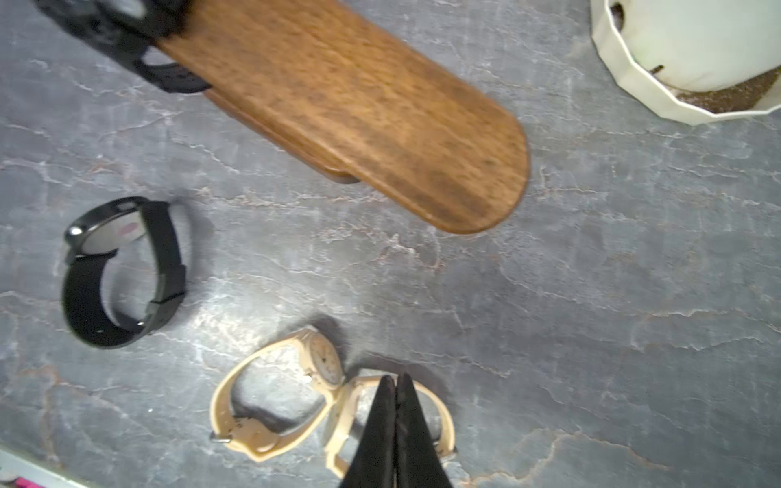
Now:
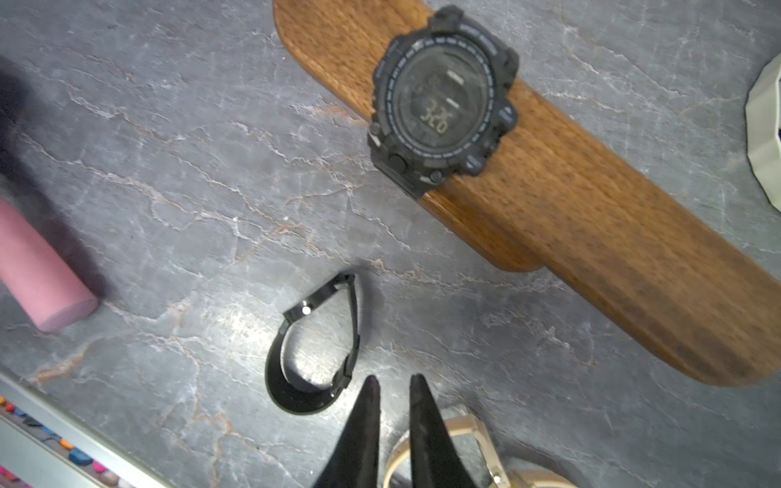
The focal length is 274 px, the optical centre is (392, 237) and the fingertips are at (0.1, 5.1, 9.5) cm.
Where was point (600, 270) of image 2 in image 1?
[326, 124]
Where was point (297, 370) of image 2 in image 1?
[126, 311]
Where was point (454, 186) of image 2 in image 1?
[175, 59]
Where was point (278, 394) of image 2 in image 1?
[87, 333]
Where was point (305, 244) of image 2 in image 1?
[123, 180]
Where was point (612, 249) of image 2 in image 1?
[333, 99]
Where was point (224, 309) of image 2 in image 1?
[39, 259]
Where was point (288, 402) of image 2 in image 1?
[103, 339]
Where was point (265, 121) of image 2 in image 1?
[66, 55]
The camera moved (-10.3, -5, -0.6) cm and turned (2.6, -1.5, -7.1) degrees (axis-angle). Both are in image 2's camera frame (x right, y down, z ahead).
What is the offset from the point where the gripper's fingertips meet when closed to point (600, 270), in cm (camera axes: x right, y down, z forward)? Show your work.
In image 1: (326, 124)
Lens distortion: small
Without the rotation = (326, 124) rotated by (-2.6, 1.5, 7.1) degrees = (348, 132)
Shift in x = 348 − 600 = -252 px
Pixels from centre = 348 − 392 = -44 px
Depth = (focal length × move right − pixels from centre × move ahead) ÷ shift = (274 × (-10.3) − (-44) × (-0.6)) ÷ (-252) = (-2822.2 − 26.4) ÷ (-252) = -2848.6 ÷ (-252) = 11.3 cm
Right of the camera = (x − centre x) × depth ÷ focal length = (600 − 392) × 11.3 ÷ 274 = 8.6 cm
Down from the camera = (y − centre y) × depth ÷ focal length = (270 − 237) × 11.3 ÷ 274 = 1.4 cm
From the fingertips = (right, down, depth) − fingertips = (8.6, 1.4, 11.3) − (0.1, 5.1, 9.5) = (8.5, -3.7, 1.8) cm
If I closed now, would that point be between the fingertips? no
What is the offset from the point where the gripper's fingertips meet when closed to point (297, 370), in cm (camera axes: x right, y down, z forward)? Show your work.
In image 1: (126, 311)
Lens distortion: small
Without the rotation = (126, 311) rotated by (-2.6, 1.5, 7.1) degrees = (129, 290)
Shift in x = 129 − 297 = -168 px
Pixels from centre = 129 − 392 = -263 px
Depth = (focal length × move right − pixels from centre × move ahead) ÷ shift = (274 × (-10.3) − (-263) × (-0.6)) ÷ (-168) = (-2822.2 − 157.8) ÷ (-168) = -2980 ÷ (-168) = 17.7 cm
Right of the camera ≈ -6.2 cm
Down from the camera ≈ 8.1 cm
From the fingertips = (right, down, depth) − fingertips = (-6.2, 8.1, 17.7) − (0.1, 5.1, 9.5) = (-6.3, 3.0, 8.2) cm
If I closed now, would that point be between the fingertips? no
